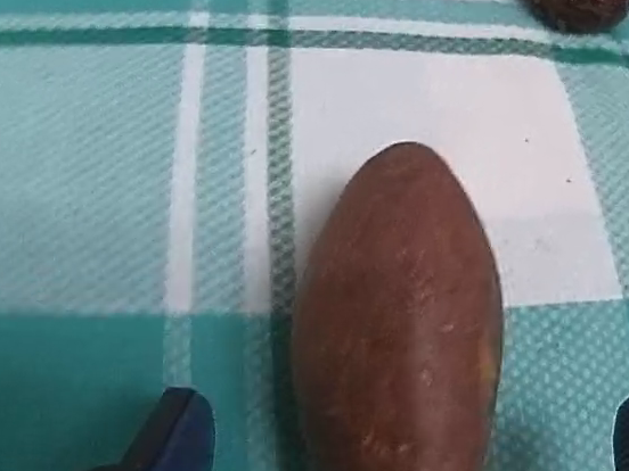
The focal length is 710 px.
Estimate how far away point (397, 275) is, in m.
0.119
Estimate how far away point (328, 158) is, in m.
0.169
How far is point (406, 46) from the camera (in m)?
0.193
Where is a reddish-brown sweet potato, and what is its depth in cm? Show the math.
Position in the image: (395, 319)
Endpoints: (292, 360), (496, 386)
Size in the image = sqrt((496 - 292)**2 + (386 - 360)**2) = 206 px
Physical size ~ 3.6 cm
Distance = focal length * physical size / size in the image = 710 * 3.6 / 206 = 12.4 cm
